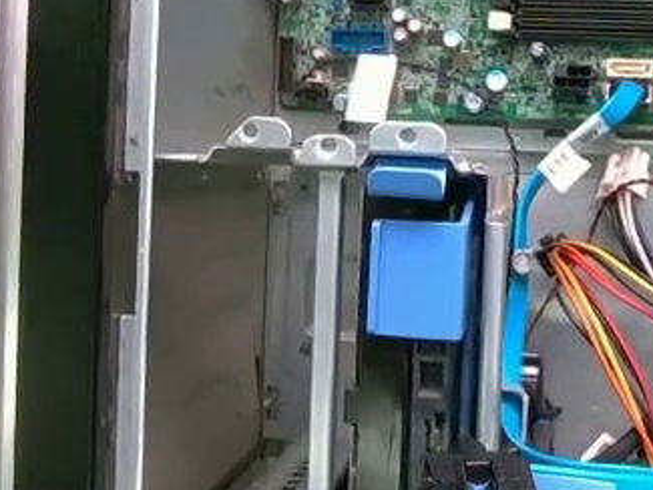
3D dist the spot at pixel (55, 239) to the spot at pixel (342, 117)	16.6 centimeters
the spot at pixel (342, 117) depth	32.3 centimeters
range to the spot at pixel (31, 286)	18.1 centimeters
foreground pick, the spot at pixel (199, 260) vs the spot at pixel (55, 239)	the spot at pixel (55, 239)
